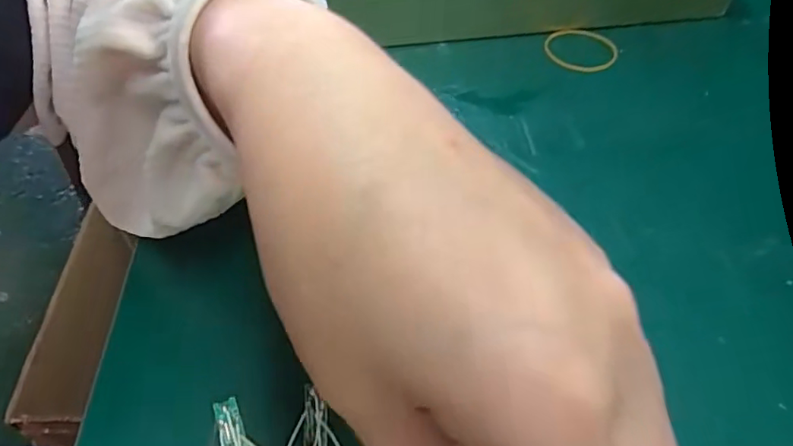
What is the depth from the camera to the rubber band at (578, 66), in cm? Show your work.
Edges: (543, 46), (618, 56)
True size across the view ≈ 4.8 cm
Apparent size = sqrt((618 - 543)^2 + (56 - 46)^2) = 76 px
Focal length ≈ 540 px
Distance from the camera = focal length * true size / apparent size = 540 * 4.8 / 76 = 34.1 cm
